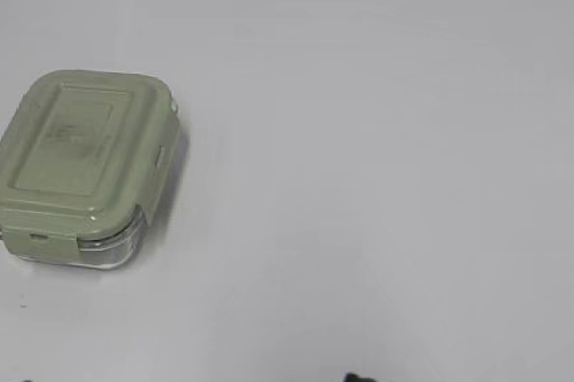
the lunch box observed depth (cm) ... 39.5
true width of the lunch box (cm) ... 10.8
